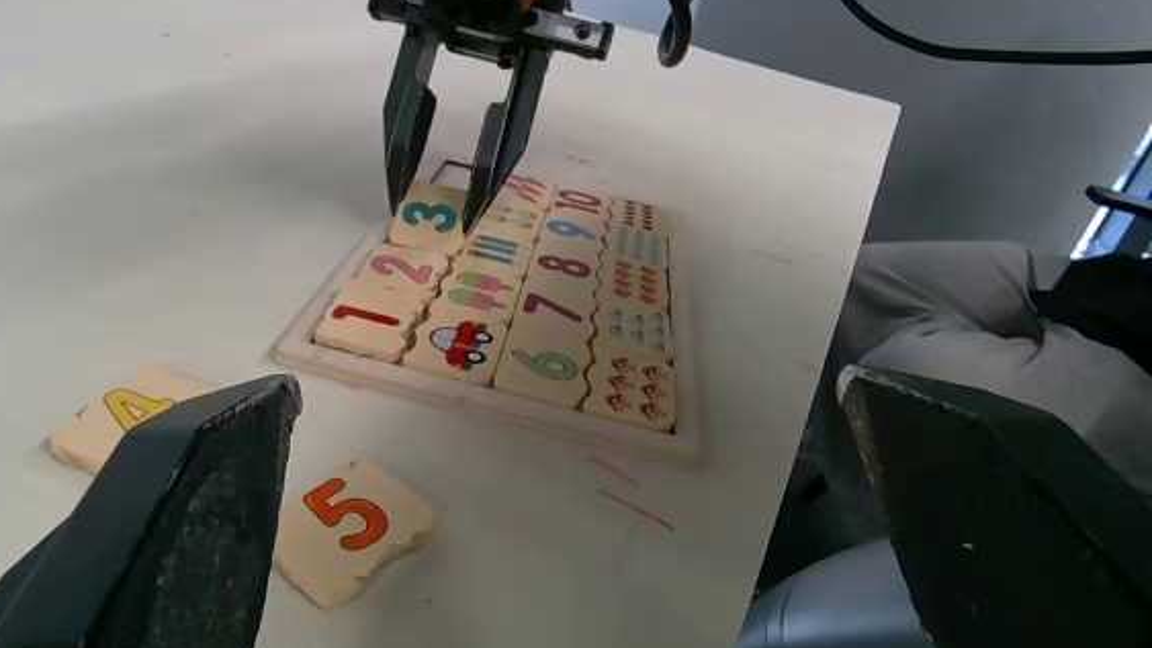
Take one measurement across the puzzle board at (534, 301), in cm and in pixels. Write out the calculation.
True span ~ 12.6 cm
Edges: (348, 257), (692, 339)
Span in the image = sqrt((692 - 348)**2 + (339 - 257)**2) = 354 px
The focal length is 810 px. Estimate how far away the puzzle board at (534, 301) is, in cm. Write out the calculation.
Distance from the camera = focal length * true span / span in the image = 810 * 12.6 / 354 = 28.8 cm
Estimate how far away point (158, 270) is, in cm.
26.1
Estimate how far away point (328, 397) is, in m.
0.22
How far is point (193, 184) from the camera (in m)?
0.32
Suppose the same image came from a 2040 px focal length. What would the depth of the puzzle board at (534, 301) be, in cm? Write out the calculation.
Distance from the camera = focal length * true span / span in the image = 2040 * 12.6 / 354 = 72.6 cm
